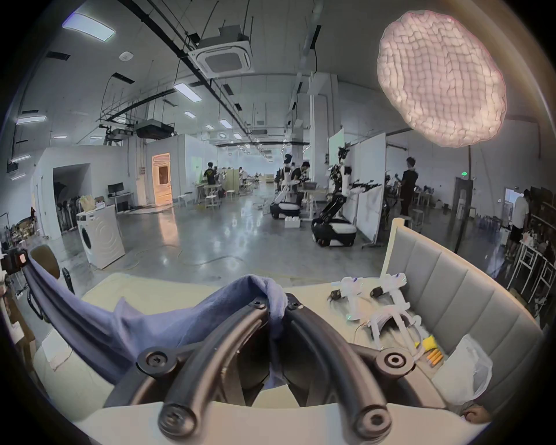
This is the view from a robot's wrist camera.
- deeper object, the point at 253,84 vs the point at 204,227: point at 253,84
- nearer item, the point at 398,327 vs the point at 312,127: point at 398,327
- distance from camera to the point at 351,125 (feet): 18.0
